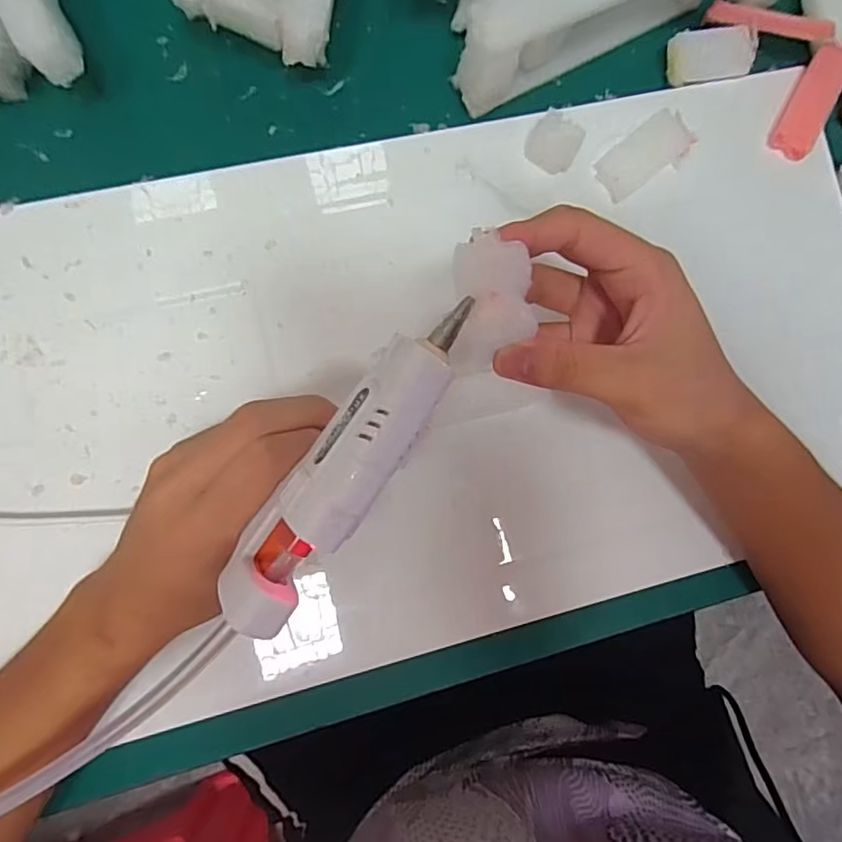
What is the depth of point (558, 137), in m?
0.331
